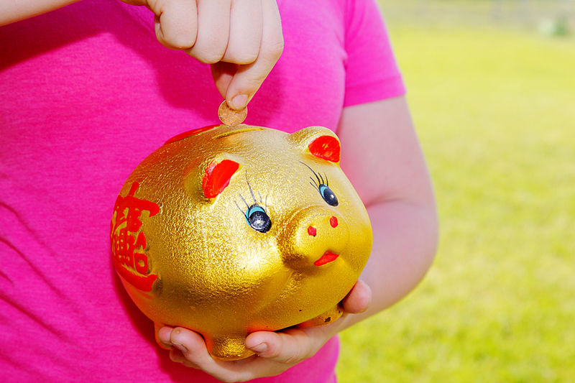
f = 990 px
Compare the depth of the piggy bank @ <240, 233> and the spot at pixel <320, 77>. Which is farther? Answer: The spot at pixel <320, 77>, by depth.
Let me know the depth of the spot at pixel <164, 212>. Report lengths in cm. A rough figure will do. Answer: It's roughly 66 cm from the lens.
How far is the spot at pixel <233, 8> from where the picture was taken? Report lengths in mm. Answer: About 639 mm from the camera.
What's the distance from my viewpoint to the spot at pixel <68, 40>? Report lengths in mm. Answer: Approximately 753 mm.
